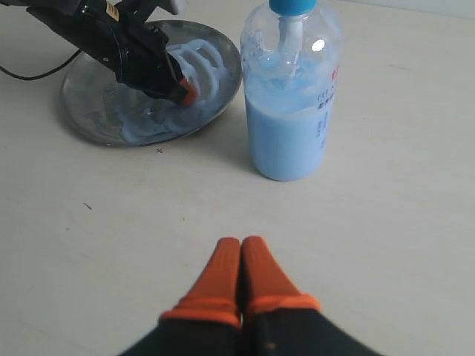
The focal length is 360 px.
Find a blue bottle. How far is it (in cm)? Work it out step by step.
Location: (292, 112)
Edges: (244, 90), (335, 90)
Span in the image = 335 - 244 = 91 px
Physical span ≈ 8.1 cm
Distance = focal length · physical span / span in the image = 360 · 8.1 / 91 = 32.0 cm
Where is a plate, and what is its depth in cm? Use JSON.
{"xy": [82, 96], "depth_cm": 52.7}
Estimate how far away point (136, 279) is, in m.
0.373
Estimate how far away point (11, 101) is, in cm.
54.5
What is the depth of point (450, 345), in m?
0.312
